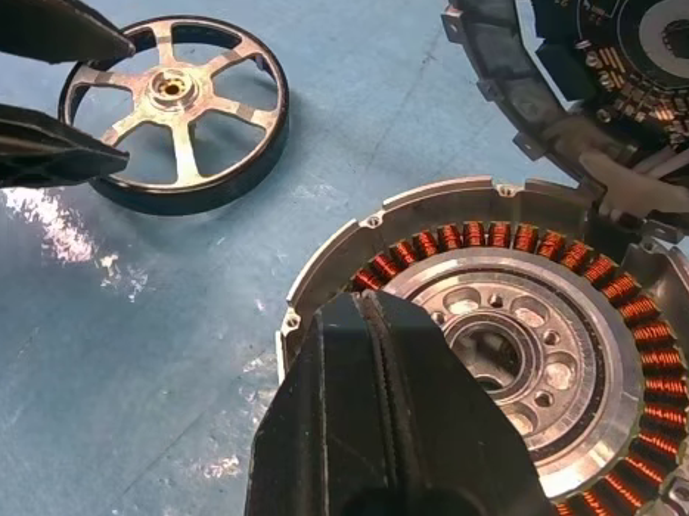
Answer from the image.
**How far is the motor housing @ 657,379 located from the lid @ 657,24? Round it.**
Estimated: 7 cm.

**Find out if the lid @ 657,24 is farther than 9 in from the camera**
No.

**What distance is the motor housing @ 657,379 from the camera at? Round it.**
Roughly 13 cm.

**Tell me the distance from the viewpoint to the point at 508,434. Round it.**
It's about 7 cm away.

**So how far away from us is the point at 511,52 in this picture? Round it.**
Approximately 13 cm.

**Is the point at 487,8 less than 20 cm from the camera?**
Yes.

